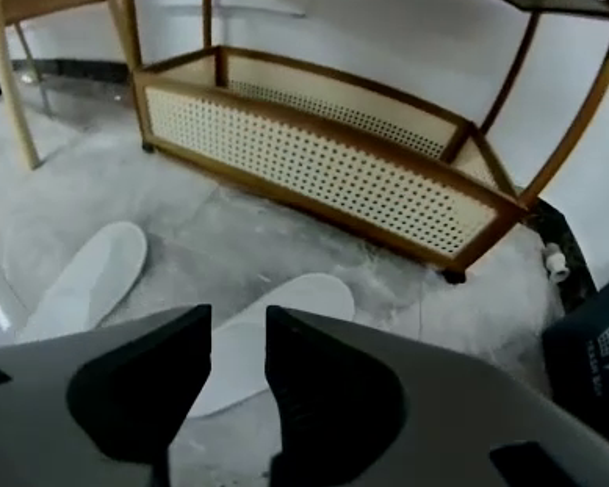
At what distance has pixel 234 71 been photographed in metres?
0.495

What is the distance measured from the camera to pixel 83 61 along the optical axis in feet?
1.669

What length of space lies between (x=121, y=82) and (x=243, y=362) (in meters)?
0.993

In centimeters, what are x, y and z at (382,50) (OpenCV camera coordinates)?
(19.6, -40.2, 42.1)

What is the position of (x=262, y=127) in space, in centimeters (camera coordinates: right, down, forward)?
(-5.4, -16.0, 30.1)

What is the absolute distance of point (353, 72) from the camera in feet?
1.548

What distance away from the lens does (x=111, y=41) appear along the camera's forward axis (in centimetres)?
44.4

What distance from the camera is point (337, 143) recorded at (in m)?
0.293

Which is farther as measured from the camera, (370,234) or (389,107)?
(389,107)

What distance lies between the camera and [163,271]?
30.5cm

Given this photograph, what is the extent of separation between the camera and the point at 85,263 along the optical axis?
0.255 meters

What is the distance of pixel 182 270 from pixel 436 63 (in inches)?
25.13

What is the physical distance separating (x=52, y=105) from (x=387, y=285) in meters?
1.125

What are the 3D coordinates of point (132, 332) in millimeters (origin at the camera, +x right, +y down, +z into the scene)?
(-52, 31, 62)

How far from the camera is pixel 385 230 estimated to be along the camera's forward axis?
374 millimetres

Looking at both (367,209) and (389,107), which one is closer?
(367,209)

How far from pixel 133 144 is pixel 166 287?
15.04 inches

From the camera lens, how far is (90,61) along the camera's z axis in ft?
1.670

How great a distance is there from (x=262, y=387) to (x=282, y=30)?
676mm

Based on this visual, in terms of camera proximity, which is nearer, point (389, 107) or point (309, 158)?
point (309, 158)

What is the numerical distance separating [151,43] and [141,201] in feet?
1.846
